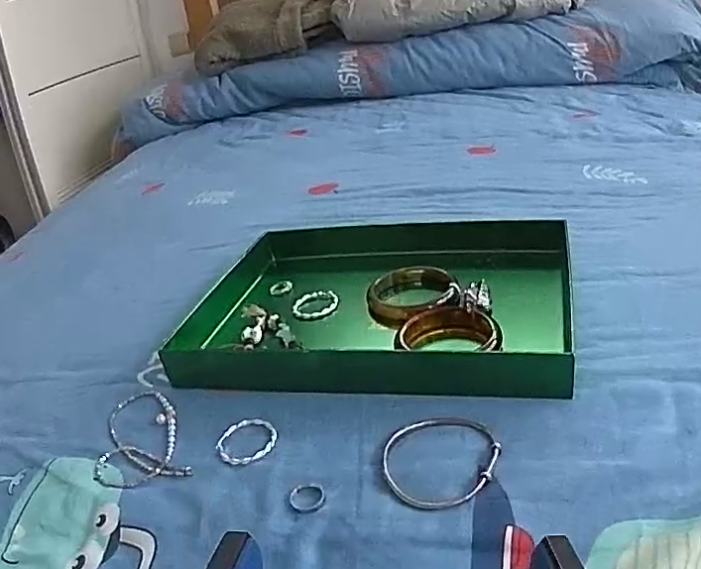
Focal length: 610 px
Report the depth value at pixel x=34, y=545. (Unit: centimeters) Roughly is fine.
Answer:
roughly 34cm
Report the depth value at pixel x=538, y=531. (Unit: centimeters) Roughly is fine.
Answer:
roughly 28cm
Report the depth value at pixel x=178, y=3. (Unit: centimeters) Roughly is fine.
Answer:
roughly 196cm
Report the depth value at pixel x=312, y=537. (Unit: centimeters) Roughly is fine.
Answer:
roughly 31cm
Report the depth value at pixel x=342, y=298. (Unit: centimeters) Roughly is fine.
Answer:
roughly 53cm
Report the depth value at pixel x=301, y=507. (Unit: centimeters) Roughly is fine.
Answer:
roughly 33cm
